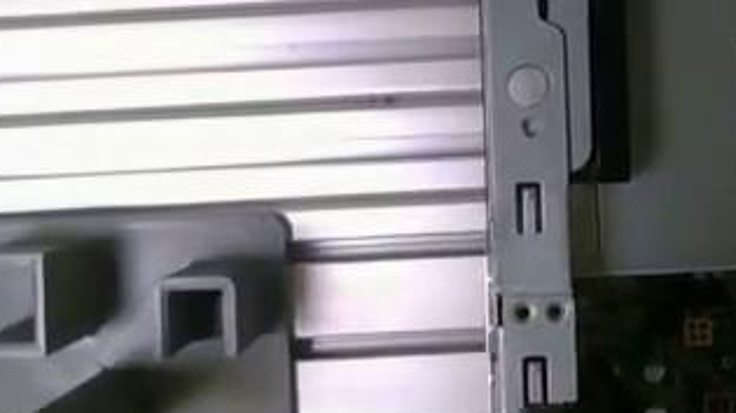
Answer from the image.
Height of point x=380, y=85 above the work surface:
0 mm.
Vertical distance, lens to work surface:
369 mm.
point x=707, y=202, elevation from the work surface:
152 mm.
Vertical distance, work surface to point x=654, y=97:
153 mm.
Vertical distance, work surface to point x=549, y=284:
168 mm.
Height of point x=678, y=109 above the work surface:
153 mm.
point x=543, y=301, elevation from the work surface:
168 mm.
